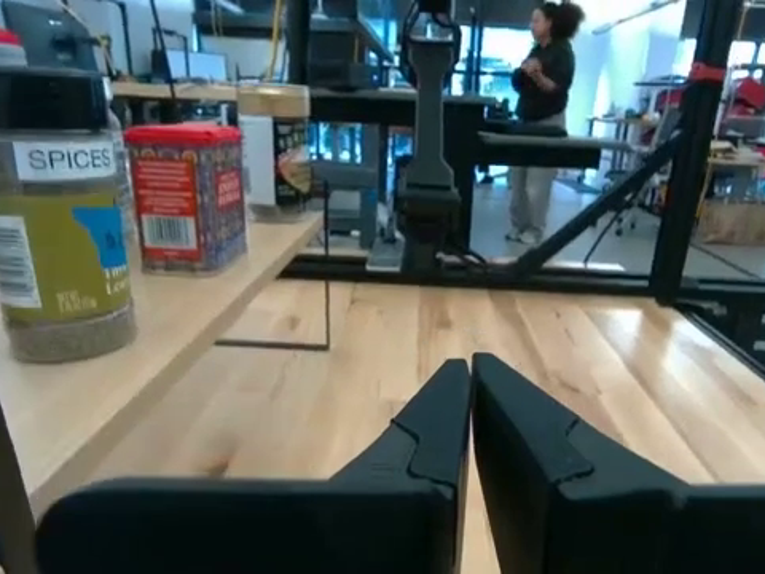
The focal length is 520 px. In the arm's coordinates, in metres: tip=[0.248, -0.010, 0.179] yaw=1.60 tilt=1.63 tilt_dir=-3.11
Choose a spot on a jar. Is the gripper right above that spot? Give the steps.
Jar: at (31, 110)
Spot straight below the gripper: below the picture
Offset right in the picture ~ -0.151 m
Offset up in the picture ~ 0.089 m
Picture right, in the arm's axes = (cos(yaw), sin(yaw)) = (cos(1.60), sin(1.60)) = (-0.029, 1.000)
Picture up, in the arm's axes = (-sin(yaw), cos(yaw)) = (-1.000, -0.029)
Move = offset right * picture right + offset up * picture up = -0.151 * (-0.029, 1.000) + 0.089 * (-1.000, -0.029) = (-0.085, -0.154) m
Goal = tip + move = (0.248, -0.010) + (-0.085, -0.154) = (0.163, -0.164) m
Distance to move = sqrt((-0.085)**2 + (-0.154)**2) = 0.176 m
Lined up (within 0.02 m)? 0.176 >= 0.02, so no
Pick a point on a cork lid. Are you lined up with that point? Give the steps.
Cork lid: at (279, 101)
Spot straight below the gripper: below the picture
Offset right in the picture ~ -0.137 m
Offset up in the picture ~ 0.358 m
Picture right, in the arm's axes = (cos(yaw), sin(yaw)) = (cos(1.60), sin(1.60)) = (-0.029, 1.000)
Picture up, in the arm's axes = (-sin(yaw), cos(yaw)) = (-1.000, -0.029)
Move = offset right * picture right + offset up * picture up = -0.137 * (-0.029, 1.000) + 0.358 * (-1.000, -0.029) = (-0.354, -0.147) m
Goal = tip + move = (0.248, -0.010) + (-0.354, -0.147) = (-0.106, -0.157) m
Distance to move = sqrt((-0.354)**2 + (-0.147)**2) = 0.383 m
Lined up (within 0.02 m)? 0.383 >= 0.02, so no
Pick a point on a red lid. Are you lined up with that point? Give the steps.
Red lid: at (180, 134)
Spot straight below the gripper: below the picture
Offset right in the picture ~ -0.147 m
Offset up in the picture ~ 0.195 m
Picture right, in the arm's axes = (cos(yaw), sin(yaw)) = (cos(1.60), sin(1.60)) = (-0.029, 1.000)
Picture up, in the arm's axes = (-sin(yaw), cos(yaw)) = (-1.000, -0.029)
Move = offset right * picture right + offset up * picture up = -0.147 * (-0.029, 1.000) + 0.195 * (-1.000, -0.029) = (-0.191, -0.153) m
Goal = tip + move = (0.248, -0.010) + (-0.191, -0.153) = (0.057, -0.163) m
Distance to move = sqrt((-0.191)**2 + (-0.153)**2) = 0.245 m
Lined up (within 0.02 m)? 0.245 >= 0.02, so no
